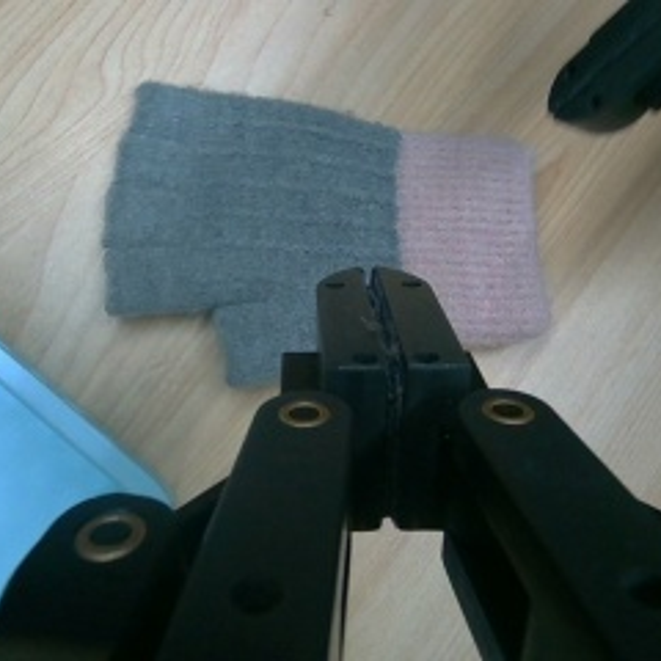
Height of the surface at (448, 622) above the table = 0 cm.
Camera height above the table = 21 cm.
